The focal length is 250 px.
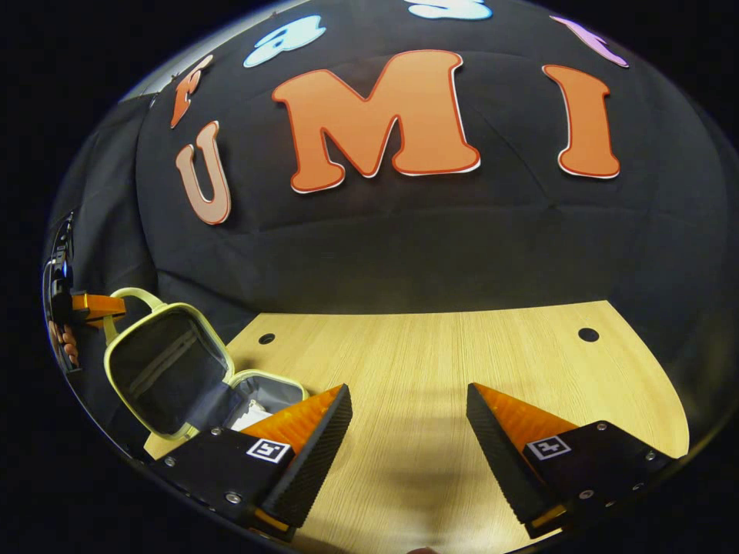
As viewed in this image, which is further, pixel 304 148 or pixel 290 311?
pixel 290 311

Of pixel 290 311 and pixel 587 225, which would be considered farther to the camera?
pixel 290 311

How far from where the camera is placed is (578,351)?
1.217 feet

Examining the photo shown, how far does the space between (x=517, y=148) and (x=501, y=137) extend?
0.112ft

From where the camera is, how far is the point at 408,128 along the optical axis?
13.39 inches

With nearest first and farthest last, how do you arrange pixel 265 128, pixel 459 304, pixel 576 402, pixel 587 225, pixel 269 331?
pixel 576 402, pixel 587 225, pixel 265 128, pixel 459 304, pixel 269 331

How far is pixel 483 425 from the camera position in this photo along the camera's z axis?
10.2 centimetres

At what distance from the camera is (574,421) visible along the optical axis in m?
0.237

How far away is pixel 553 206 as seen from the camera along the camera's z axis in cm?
33.6

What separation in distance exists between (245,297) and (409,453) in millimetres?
721

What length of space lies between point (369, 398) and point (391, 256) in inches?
13.21

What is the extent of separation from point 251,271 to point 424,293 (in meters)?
0.504

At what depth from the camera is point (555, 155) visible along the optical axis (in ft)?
0.913

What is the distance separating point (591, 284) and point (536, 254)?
18.9cm

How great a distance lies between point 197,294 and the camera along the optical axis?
764mm

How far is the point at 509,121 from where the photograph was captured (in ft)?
0.903

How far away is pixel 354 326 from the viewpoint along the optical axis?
25.99 inches

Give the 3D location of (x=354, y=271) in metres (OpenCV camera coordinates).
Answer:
(-0.036, -0.013, 0.579)

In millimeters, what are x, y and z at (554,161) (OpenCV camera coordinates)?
(305, -233, 286)

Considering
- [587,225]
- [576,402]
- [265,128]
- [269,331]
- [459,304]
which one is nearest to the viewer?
[576,402]

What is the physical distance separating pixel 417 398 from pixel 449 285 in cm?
28.2

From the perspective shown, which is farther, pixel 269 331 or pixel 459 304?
pixel 269 331

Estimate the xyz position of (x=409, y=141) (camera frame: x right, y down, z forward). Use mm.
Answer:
(59, -261, 356)
